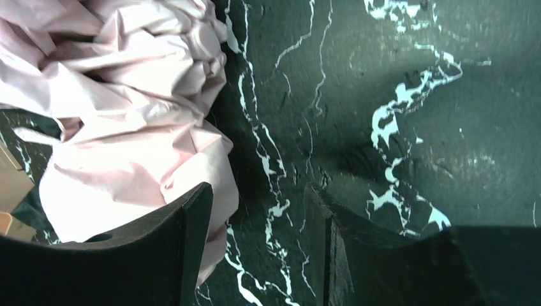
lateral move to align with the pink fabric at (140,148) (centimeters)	left: 7.4
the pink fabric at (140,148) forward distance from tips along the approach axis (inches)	1.3
